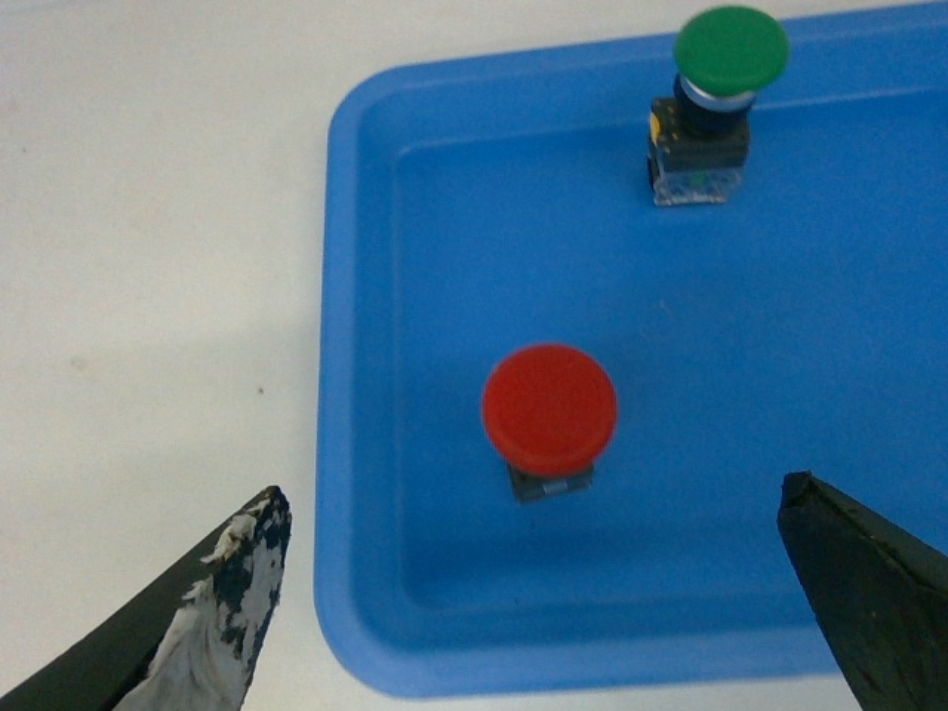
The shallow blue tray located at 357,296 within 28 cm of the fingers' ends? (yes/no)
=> Yes.
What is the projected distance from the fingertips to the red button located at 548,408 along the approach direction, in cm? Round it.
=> 6 cm.
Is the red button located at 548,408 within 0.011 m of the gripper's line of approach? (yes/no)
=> No.
